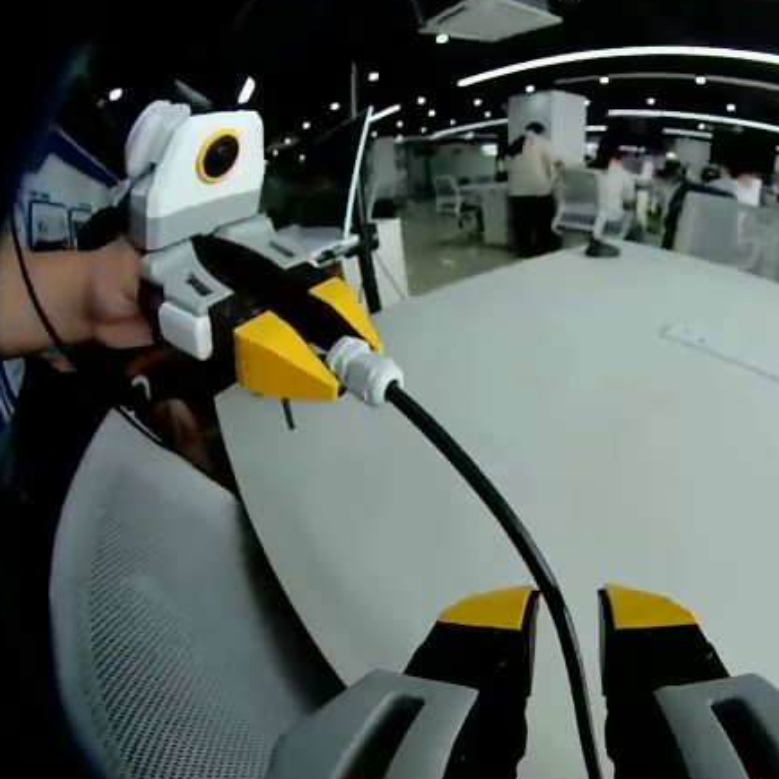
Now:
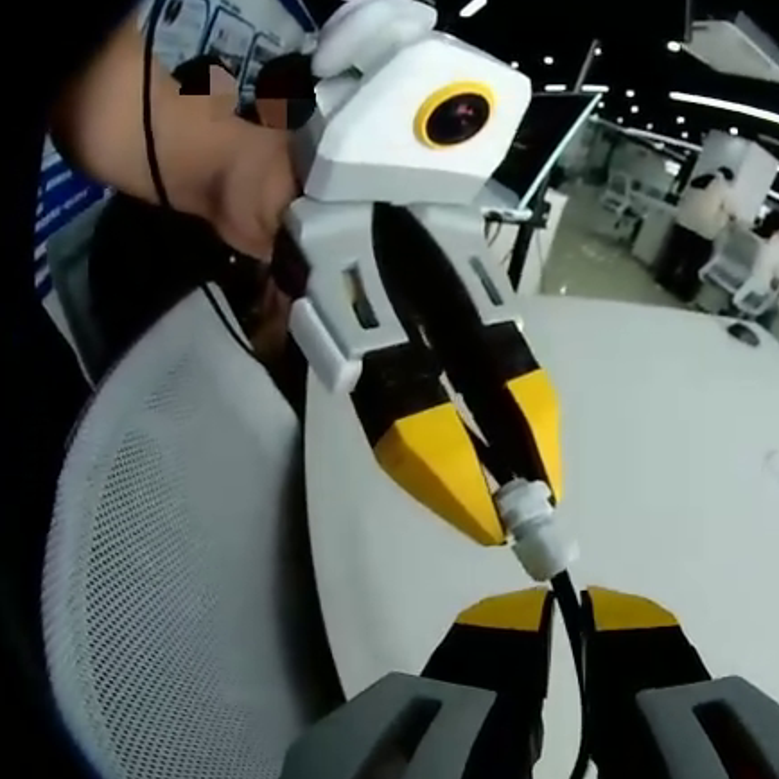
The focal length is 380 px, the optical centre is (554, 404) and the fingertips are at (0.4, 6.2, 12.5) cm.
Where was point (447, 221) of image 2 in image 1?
[243, 229]
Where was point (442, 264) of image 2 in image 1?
[246, 252]
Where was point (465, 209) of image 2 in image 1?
[252, 218]
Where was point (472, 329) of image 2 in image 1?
[278, 275]
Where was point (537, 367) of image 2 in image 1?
[333, 279]
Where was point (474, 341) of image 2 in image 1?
[281, 281]
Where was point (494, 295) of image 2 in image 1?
[287, 252]
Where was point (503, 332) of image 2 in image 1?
[300, 269]
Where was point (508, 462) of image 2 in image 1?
[328, 338]
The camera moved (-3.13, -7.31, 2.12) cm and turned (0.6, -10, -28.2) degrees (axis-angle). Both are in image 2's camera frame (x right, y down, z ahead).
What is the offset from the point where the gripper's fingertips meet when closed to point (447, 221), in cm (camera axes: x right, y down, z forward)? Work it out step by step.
Match in image 1: (243, 229)
Lens distortion: too large to triangulate
Depth by eye: about 13.8 cm
Right of the camera: about -4.3 cm
Down from the camera: about -7.5 cm
From the fingertips = (right, down, depth) - fingertips = (-4.3, -7.5, 13.8) - (0.4, 6.2, 12.5) = (-4.7, -13.7, 1.3) cm
Between the fingers? no
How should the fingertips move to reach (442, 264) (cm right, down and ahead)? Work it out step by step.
Match in image 1: (246, 252)
Lens distortion: too large to triangulate
Depth by eye: about 13.1 cm
Right of the camera: about -4.2 cm
Down from the camera: about -5.2 cm
From the fingertips = (right, down, depth) - fingertips = (-4.2, -5.2, 13.1) - (0.4, 6.2, 12.5) = (-4.6, -11.4, 0.6) cm
Between the fingers? no
